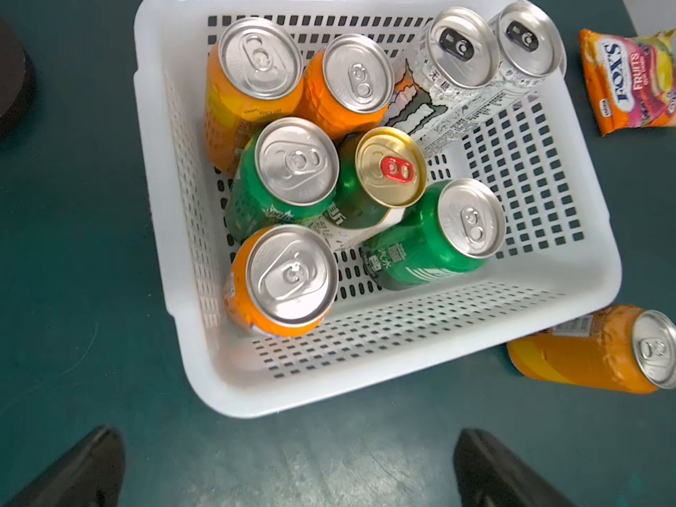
Shift the hand to face the gold-topped can at pixel column 381, row 176: how much over and up or down? Answer: 6.0 cm right, 2.3 cm up
Determine if the end effector, advanced 9 cm along its pointing direction, would still be short of the green can at pixel column 451, row 231. True or false? Answer: true
The gold-topped can at pixel column 381, row 176: how far in front of the fingers, along the direction the hand points? Answer: about 16.4 cm
Robot, is the orange can at pixel column 619, row 347 under 57 cm from your finger tips? True or false? Answer: true
What distance is the white basket at pixel column 553, row 275 from the camera at? Answer: about 31.2 cm
Relative to my fingertips, how far to the side is the green can at pixel column 451, row 231? Answer: 10.8 cm right
